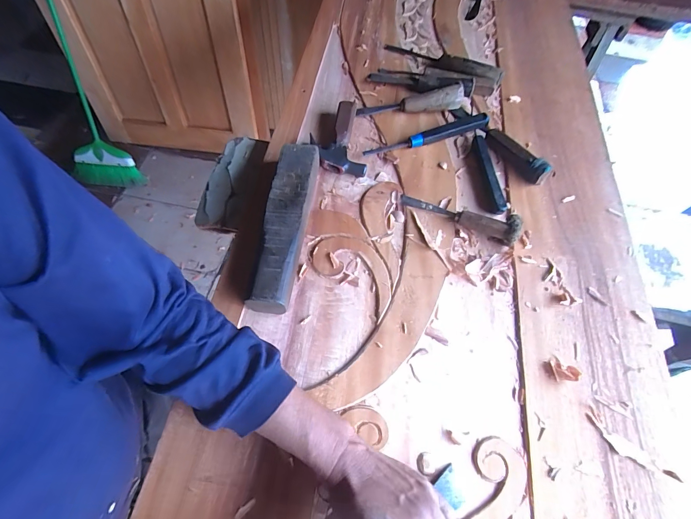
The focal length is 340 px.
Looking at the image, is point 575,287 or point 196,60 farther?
point 196,60

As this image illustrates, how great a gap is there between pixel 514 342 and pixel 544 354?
3.7cm

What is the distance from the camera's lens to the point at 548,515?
0.354 metres

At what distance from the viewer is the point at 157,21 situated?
50.23 inches

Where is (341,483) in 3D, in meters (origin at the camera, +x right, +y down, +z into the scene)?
(-0.004, 0.203, 0.308)

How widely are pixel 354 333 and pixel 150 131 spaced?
1.679 m

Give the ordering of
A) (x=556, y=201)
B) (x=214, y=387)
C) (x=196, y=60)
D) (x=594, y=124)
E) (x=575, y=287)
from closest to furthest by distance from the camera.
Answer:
(x=214, y=387) → (x=575, y=287) → (x=556, y=201) → (x=594, y=124) → (x=196, y=60)

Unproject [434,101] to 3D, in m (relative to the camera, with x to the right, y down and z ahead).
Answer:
(0.156, -0.278, 0.599)

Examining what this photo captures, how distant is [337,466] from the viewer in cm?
31.7

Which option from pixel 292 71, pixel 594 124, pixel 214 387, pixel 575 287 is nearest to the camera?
pixel 214 387

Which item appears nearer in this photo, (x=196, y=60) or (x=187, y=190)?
(x=196, y=60)

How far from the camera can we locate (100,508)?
29.8 centimetres

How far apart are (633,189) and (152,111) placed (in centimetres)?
246.7

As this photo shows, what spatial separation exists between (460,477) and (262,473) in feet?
0.698

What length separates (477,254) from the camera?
1.635 ft

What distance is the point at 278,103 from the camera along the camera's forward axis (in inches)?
65.13

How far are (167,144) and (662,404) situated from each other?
6.329 ft

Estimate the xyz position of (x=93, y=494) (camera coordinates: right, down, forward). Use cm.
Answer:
(-21.6, 20.1, 29.2)

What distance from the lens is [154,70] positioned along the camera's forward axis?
55.41 inches

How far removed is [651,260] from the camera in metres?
0.530

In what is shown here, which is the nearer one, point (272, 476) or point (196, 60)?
point (272, 476)

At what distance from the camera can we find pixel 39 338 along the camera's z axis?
9.40 inches

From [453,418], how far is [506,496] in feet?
0.288
